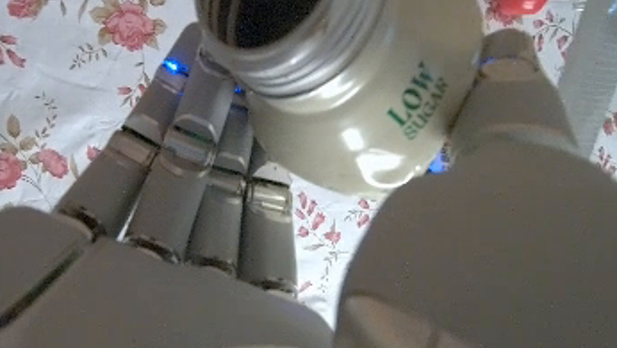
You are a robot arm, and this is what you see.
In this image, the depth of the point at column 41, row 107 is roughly 438mm.
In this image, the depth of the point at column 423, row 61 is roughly 101mm.
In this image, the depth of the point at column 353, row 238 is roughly 667mm.
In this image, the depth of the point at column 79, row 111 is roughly 458mm.
